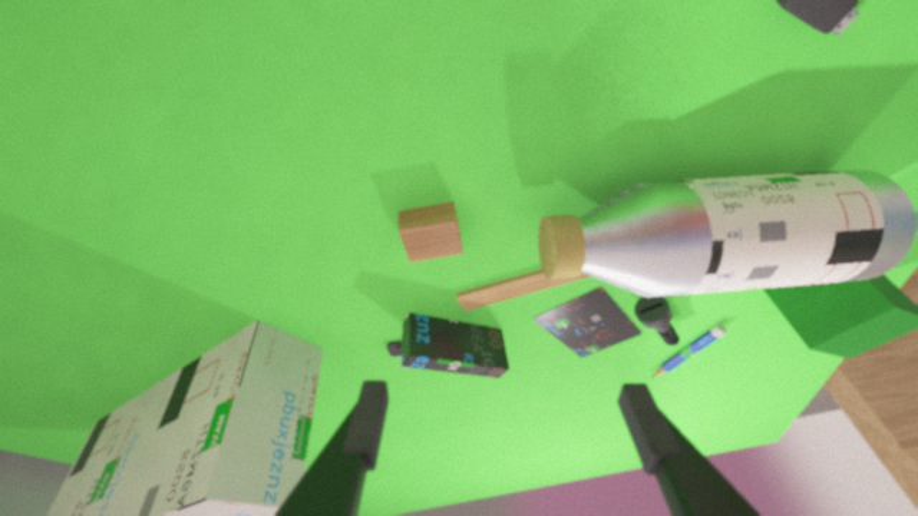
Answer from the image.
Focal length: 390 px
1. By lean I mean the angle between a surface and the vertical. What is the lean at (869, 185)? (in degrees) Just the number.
3
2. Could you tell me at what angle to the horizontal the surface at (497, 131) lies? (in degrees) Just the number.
0
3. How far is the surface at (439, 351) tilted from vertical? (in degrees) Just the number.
1
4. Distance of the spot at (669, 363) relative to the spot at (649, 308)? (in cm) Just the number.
11
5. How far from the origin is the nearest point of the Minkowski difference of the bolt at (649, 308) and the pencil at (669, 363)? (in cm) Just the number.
4
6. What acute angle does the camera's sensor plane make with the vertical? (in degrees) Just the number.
42
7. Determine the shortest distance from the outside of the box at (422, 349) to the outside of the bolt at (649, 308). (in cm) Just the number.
9
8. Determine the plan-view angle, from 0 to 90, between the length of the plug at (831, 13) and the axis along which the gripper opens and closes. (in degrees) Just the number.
22
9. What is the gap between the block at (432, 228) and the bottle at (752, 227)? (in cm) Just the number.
4
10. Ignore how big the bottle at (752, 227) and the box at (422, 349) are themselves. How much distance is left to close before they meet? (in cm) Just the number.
9
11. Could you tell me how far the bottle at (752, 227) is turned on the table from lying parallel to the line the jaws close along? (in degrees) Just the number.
0
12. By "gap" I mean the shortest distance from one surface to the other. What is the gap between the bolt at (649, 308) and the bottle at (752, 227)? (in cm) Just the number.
5
